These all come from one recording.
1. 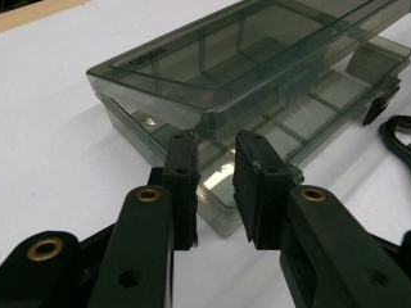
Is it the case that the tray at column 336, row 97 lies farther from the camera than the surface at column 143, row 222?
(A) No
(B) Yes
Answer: (B) Yes
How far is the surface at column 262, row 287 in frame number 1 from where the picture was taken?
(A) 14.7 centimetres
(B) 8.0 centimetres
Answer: (A) 14.7 centimetres
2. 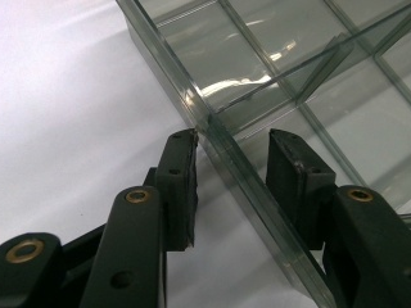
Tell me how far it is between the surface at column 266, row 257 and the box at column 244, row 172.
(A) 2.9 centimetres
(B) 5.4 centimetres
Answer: (B) 5.4 centimetres
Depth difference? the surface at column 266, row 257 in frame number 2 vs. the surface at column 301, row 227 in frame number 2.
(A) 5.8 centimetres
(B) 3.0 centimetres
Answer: (B) 3.0 centimetres
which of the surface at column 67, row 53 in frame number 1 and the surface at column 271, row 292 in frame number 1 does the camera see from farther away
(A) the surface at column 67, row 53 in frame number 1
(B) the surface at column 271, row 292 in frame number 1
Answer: (A) the surface at column 67, row 53 in frame number 1
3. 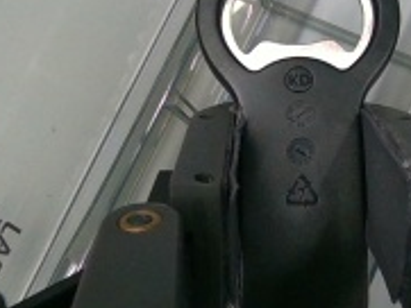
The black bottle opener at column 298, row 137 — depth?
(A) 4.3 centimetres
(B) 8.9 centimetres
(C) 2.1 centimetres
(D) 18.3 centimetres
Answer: (B) 8.9 centimetres
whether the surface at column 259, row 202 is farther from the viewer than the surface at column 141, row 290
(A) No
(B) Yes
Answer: (B) Yes
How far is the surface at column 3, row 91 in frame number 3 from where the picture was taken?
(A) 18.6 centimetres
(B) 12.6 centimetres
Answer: (A) 18.6 centimetres
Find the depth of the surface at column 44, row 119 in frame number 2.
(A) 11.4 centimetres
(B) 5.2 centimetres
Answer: (A) 11.4 centimetres
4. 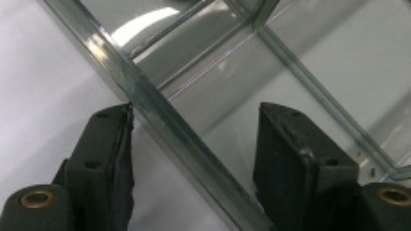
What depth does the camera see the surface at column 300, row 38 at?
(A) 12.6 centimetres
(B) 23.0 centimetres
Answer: (A) 12.6 centimetres
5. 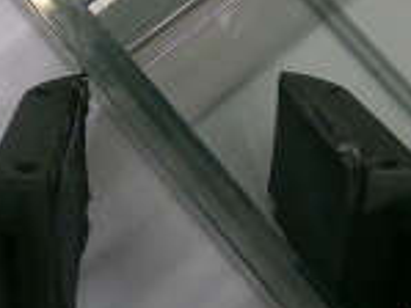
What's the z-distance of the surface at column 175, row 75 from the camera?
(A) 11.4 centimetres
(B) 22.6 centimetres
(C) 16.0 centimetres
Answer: (A) 11.4 centimetres
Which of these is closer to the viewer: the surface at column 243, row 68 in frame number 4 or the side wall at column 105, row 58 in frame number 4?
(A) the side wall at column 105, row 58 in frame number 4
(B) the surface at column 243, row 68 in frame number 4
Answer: (A) the side wall at column 105, row 58 in frame number 4
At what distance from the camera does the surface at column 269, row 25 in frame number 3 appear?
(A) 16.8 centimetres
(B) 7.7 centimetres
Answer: (A) 16.8 centimetres
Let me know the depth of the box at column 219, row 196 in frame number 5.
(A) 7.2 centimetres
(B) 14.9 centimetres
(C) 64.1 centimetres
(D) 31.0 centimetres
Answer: (A) 7.2 centimetres
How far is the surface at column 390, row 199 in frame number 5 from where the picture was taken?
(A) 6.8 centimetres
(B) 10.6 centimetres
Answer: (A) 6.8 centimetres
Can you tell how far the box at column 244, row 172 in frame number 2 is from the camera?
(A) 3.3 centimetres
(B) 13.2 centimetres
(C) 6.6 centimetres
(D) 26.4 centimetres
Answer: (C) 6.6 centimetres
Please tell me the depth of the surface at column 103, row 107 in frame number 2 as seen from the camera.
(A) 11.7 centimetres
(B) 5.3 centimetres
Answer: (A) 11.7 centimetres
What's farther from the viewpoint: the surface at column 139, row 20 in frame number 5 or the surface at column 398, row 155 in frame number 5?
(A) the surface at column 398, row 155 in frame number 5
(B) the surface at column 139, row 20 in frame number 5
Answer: (B) the surface at column 139, row 20 in frame number 5
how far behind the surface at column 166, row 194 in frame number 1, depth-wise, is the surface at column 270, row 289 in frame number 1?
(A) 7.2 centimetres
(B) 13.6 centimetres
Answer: (A) 7.2 centimetres
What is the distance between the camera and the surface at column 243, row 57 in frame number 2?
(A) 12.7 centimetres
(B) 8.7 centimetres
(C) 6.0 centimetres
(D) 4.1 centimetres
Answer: (A) 12.7 centimetres
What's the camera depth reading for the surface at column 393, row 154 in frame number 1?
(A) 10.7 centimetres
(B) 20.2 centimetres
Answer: (B) 20.2 centimetres
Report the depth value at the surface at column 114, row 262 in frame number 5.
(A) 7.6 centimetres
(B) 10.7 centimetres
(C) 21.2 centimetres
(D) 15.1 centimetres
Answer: (B) 10.7 centimetres
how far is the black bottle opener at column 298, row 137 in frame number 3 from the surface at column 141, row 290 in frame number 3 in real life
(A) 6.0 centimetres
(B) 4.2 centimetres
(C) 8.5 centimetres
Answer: (B) 4.2 centimetres
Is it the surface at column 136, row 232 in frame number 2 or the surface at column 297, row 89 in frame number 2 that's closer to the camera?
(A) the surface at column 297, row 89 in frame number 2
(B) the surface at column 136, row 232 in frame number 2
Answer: (B) the surface at column 136, row 232 in frame number 2
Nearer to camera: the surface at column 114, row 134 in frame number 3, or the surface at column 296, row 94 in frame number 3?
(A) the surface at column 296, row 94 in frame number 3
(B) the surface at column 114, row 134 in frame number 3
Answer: (A) the surface at column 296, row 94 in frame number 3
